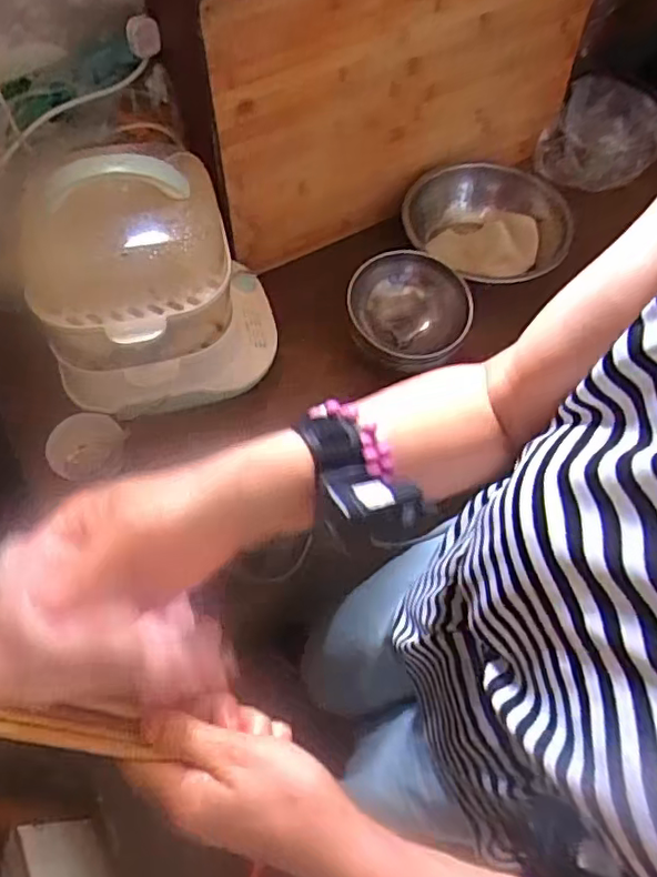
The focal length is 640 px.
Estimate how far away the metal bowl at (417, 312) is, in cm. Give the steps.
Edges: (346, 310), (473, 310)
Real size ≈ 16.2 cm
Size in pixels = 473 − 346 = 127 px
Distance = focal length × real size ÷ size in pixels = 640 × 16.2 ÷ 127 = 81.6 cm
